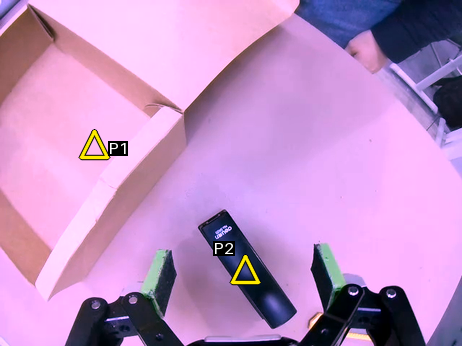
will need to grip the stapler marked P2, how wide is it 0.03m
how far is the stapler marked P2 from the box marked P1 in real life 0.20m
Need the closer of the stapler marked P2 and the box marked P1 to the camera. the stapler
